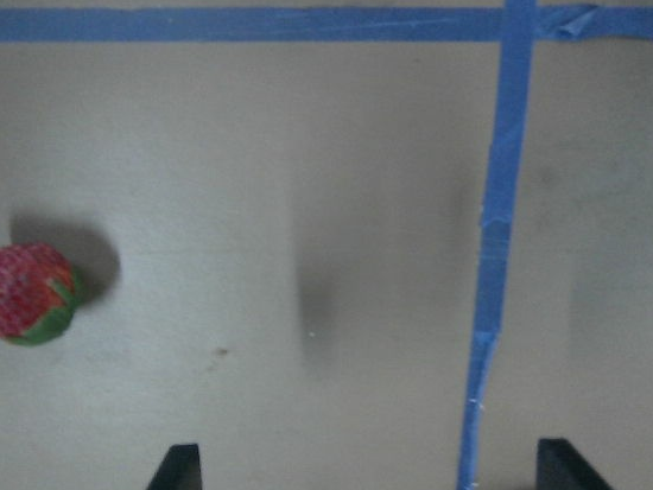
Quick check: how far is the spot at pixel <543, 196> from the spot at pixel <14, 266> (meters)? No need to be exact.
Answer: About 0.17 m
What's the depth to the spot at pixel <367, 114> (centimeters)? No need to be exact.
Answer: About 18 cm
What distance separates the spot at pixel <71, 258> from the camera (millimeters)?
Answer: About 187 mm
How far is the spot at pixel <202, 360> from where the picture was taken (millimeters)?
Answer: About 195 mm
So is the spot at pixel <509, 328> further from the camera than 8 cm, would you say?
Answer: Yes
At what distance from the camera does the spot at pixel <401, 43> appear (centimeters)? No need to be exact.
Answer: About 17 cm
